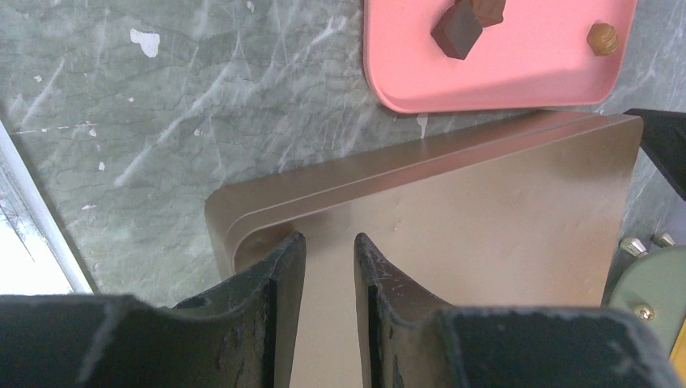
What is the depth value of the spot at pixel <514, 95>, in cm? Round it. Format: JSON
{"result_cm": 30}

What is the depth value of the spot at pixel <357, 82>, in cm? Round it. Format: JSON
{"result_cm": 22}

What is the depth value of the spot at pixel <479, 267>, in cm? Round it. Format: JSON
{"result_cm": 22}

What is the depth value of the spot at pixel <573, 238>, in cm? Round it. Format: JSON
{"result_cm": 27}

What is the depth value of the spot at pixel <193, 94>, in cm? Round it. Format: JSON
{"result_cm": 18}

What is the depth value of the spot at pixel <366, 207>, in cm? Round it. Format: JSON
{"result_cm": 17}

